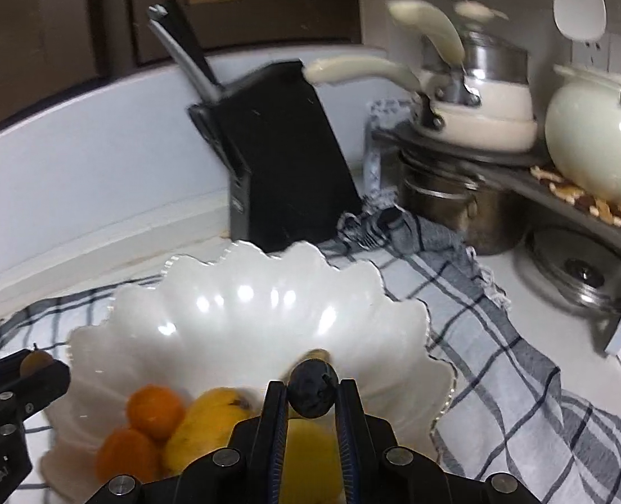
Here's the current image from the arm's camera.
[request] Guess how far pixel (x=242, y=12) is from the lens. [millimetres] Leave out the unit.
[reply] 426
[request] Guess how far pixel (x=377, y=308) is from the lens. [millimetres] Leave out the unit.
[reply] 267
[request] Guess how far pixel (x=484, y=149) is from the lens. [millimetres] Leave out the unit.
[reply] 351
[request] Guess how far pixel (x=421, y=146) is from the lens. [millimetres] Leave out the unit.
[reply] 389
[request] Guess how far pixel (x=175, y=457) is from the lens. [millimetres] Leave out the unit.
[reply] 179
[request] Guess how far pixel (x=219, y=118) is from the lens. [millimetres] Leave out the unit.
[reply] 319
